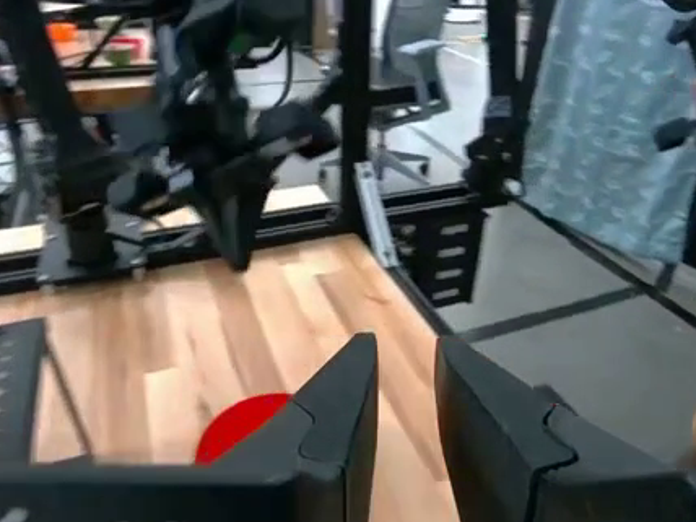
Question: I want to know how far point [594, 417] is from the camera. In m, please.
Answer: Somewhere near 1.490 meters.

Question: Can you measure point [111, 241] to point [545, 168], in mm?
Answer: It's about 2319 millimeters.

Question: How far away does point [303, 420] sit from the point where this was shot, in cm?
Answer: It's 6.8 centimeters away.

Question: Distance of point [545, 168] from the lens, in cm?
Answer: Close to 258.4 centimeters.

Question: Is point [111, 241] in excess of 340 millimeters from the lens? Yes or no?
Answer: yes

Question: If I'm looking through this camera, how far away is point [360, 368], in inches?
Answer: 3.4 inches, roughly.

